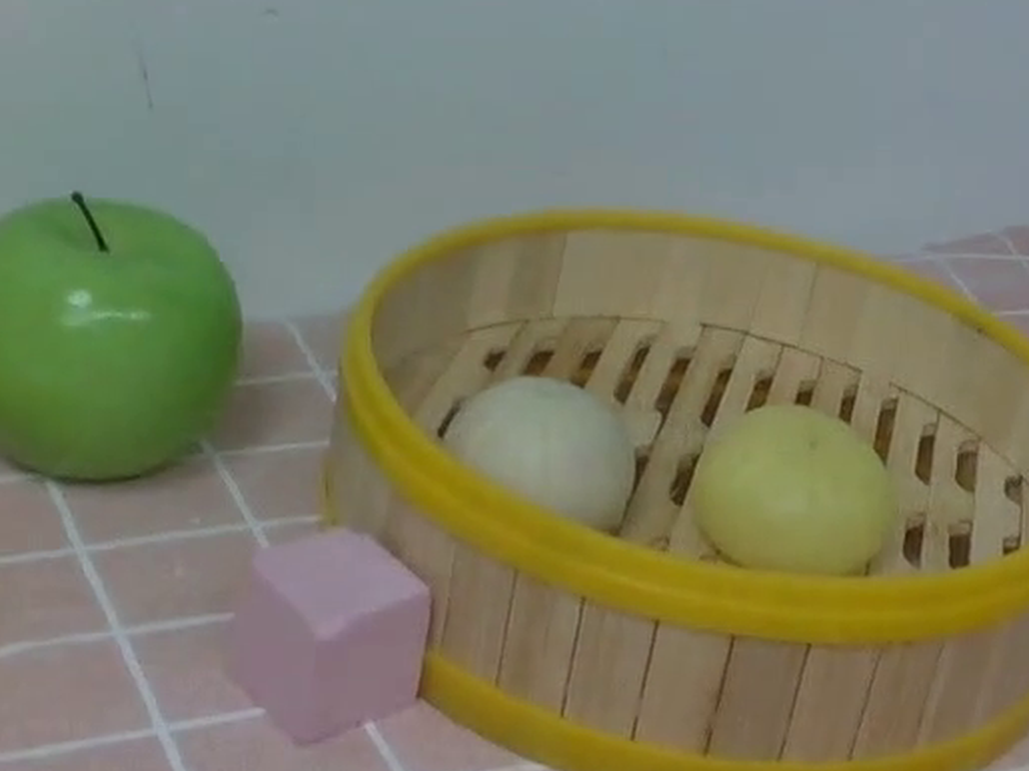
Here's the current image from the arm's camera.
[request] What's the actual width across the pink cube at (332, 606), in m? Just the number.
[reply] 0.052
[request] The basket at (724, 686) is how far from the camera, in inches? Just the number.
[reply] 16.6
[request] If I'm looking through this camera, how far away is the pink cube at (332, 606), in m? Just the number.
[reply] 0.424
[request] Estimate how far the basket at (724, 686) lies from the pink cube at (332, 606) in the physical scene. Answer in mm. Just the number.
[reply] 94
